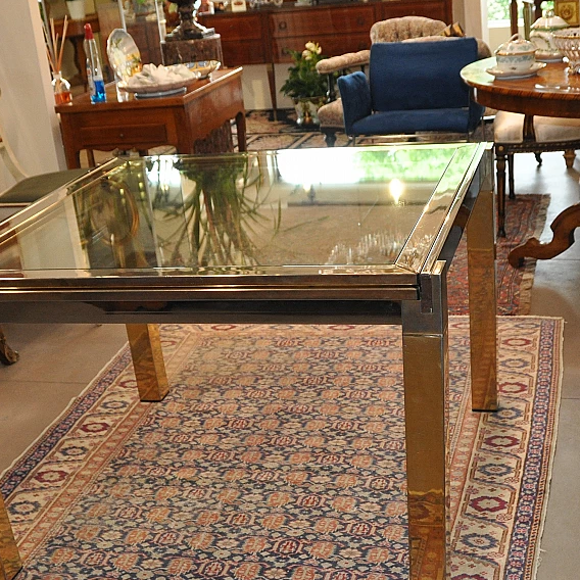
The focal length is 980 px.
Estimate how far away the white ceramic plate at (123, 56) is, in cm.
488.7
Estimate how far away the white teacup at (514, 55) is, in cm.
393.4
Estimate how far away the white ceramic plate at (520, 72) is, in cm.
395.5
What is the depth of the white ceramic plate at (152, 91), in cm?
456.6
